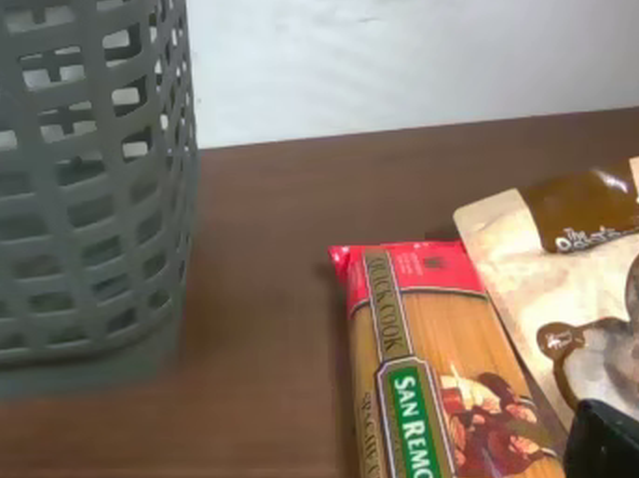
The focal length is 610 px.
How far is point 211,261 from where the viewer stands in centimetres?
44.4

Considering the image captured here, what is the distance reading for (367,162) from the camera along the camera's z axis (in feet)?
1.847

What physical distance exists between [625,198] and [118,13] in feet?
1.022

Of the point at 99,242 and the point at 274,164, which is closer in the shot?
the point at 99,242

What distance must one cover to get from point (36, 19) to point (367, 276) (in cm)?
22.4

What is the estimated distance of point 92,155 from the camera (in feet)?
0.817

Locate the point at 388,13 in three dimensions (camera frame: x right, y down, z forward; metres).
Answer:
(0.064, -0.213, 0.567)

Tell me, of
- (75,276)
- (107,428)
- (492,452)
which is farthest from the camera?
(107,428)

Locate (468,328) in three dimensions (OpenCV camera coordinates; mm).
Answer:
(75, 45, 319)

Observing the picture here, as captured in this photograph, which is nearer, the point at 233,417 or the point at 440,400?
the point at 440,400

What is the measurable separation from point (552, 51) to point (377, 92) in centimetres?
17.2

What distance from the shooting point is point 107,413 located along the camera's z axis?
325 mm

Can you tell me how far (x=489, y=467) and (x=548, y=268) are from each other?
151 millimetres

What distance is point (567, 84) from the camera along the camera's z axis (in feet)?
2.024

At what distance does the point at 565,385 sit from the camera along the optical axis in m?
0.316

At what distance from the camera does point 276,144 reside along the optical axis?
0.618 m

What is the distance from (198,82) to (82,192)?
0.363 metres

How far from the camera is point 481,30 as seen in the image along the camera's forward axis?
0.581 meters

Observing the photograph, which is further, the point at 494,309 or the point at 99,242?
the point at 494,309

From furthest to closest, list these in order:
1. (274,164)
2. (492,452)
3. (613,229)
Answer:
(274,164) > (613,229) > (492,452)

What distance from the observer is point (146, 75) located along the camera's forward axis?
256mm

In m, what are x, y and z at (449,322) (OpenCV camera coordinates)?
(0.066, 0.043, 0.320)

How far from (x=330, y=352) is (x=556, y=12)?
41.6 centimetres
